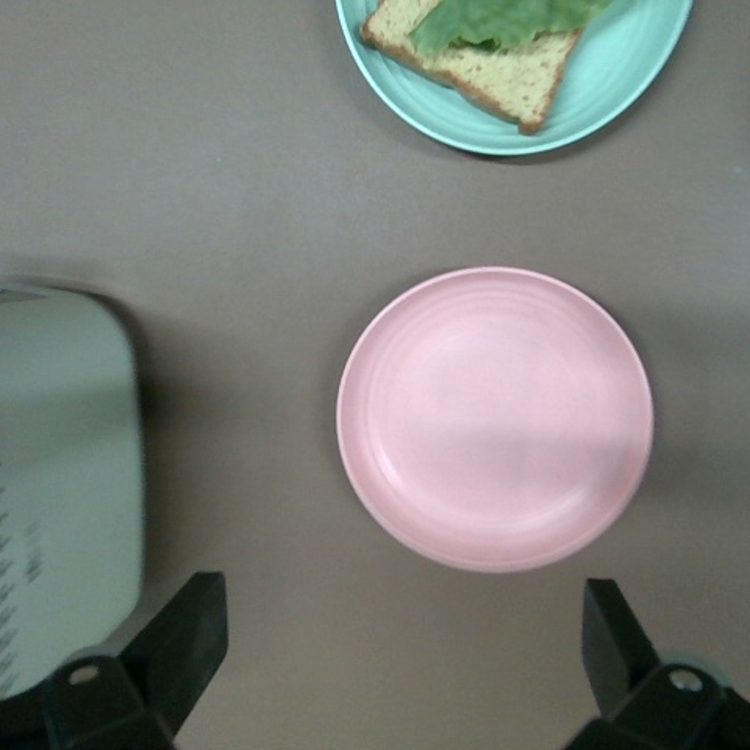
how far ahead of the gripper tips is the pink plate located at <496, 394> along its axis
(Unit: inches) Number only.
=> 9.5
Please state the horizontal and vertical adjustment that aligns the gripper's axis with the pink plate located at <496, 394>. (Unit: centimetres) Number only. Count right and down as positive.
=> 4.4, -3.3
